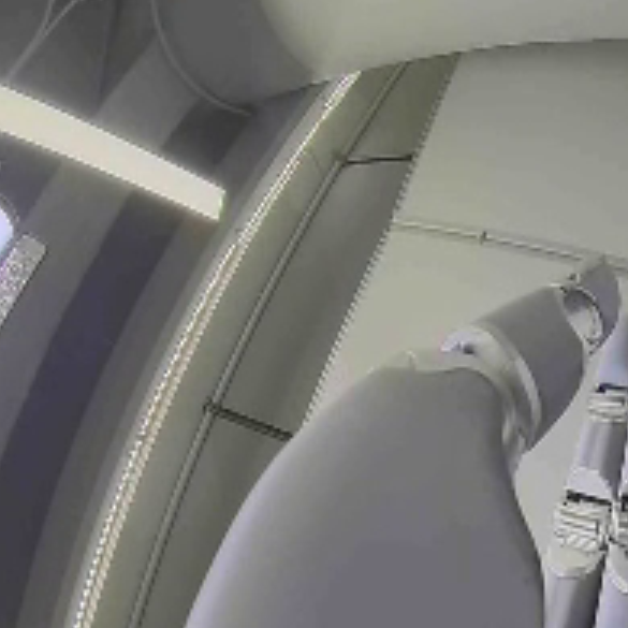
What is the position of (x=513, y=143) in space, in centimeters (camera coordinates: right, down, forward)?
(59.5, -46.3, 128.4)

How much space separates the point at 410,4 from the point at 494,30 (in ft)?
0.935

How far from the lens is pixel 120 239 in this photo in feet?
6.214

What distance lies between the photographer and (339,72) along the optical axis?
1750 millimetres

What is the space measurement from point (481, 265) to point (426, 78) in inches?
61.84

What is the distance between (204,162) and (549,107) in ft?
4.933

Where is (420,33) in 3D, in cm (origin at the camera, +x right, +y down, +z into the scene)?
(30.7, -80.3, 146.0)

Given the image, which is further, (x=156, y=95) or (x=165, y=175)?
(x=156, y=95)

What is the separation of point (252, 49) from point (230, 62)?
14.1cm

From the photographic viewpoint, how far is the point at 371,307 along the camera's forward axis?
1.343m

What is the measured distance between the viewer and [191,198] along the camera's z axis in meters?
1.541

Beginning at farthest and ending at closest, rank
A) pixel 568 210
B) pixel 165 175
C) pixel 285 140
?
pixel 285 140 → pixel 165 175 → pixel 568 210

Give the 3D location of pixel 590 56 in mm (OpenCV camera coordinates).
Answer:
(881, -794, 1272)

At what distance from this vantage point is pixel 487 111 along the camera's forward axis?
1.401 m

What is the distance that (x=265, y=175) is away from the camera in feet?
6.047

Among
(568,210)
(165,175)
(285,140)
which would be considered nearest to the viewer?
(568,210)

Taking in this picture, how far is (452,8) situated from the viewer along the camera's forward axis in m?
1.318

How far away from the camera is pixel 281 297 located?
218.5cm

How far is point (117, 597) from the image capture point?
5.435ft

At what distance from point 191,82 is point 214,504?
4.852 feet

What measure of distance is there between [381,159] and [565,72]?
3.472 feet

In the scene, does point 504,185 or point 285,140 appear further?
point 285,140

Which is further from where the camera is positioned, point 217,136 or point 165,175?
point 217,136
